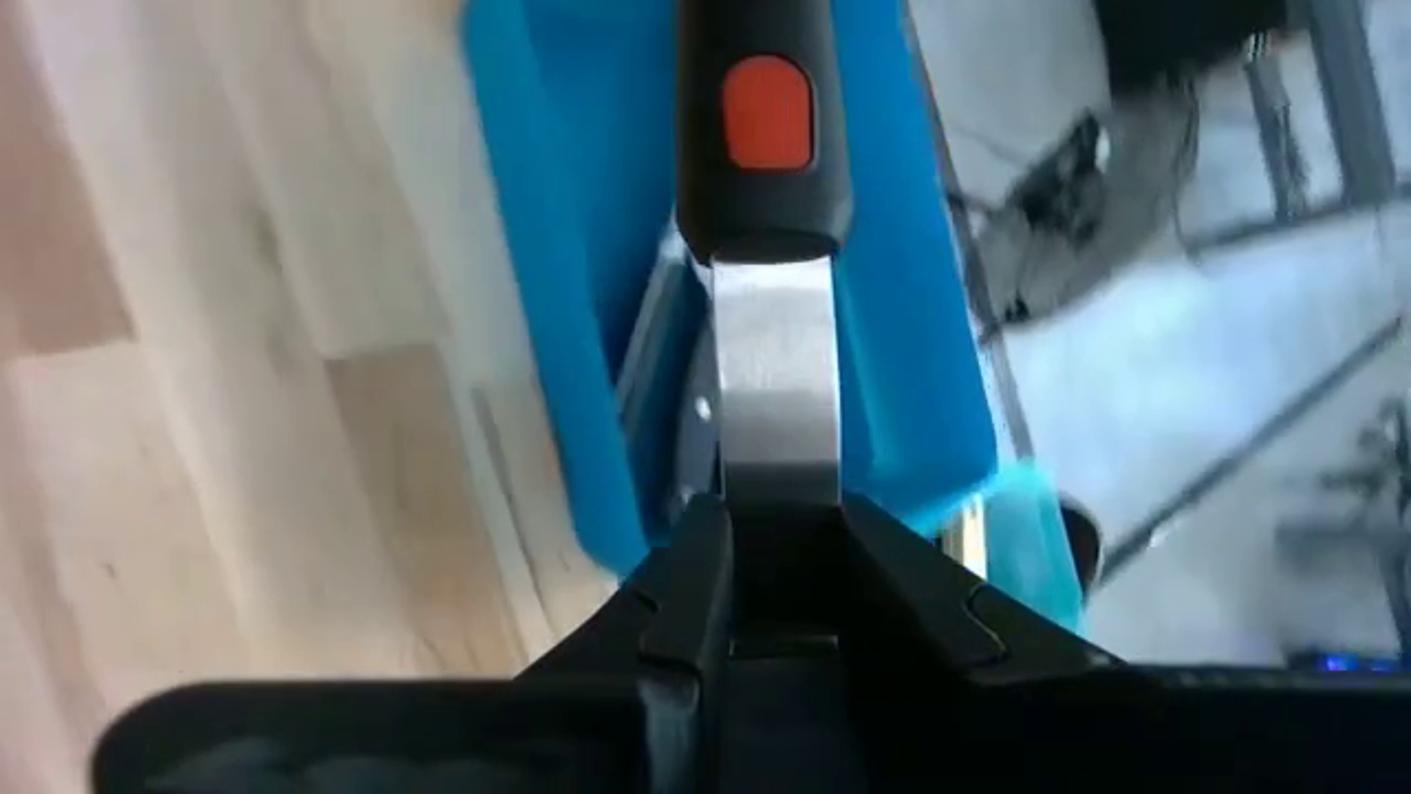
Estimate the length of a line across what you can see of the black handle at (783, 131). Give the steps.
Actual size ≈ 2.4 cm
Endpoints: (677, 131), (843, 131)
Size in the image = 843 - 677 = 166 px
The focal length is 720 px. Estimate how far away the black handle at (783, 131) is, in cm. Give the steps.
Distance = focal length * actual size / size in the image = 720 * 2.4 / 166 = 10.4 cm
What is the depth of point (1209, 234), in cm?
265.9
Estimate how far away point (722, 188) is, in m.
0.098
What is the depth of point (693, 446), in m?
0.291
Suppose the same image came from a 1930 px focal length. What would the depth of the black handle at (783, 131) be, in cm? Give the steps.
Distance = focal length * actual size / size in the image = 1930 * 2.4 / 166 = 27.9 cm
